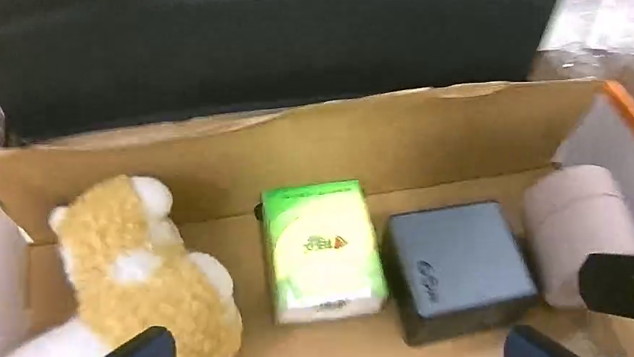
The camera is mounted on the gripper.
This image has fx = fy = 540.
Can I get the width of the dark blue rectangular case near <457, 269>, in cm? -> ~6.3 centimetres
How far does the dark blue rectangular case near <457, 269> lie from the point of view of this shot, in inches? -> ~9.1 inches
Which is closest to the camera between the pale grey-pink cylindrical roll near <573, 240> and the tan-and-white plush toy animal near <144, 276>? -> the tan-and-white plush toy animal
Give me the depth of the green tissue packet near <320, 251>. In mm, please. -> ~243 millimetres
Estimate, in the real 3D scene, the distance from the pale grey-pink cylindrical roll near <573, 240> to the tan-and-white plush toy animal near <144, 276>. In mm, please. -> ~182 millimetres
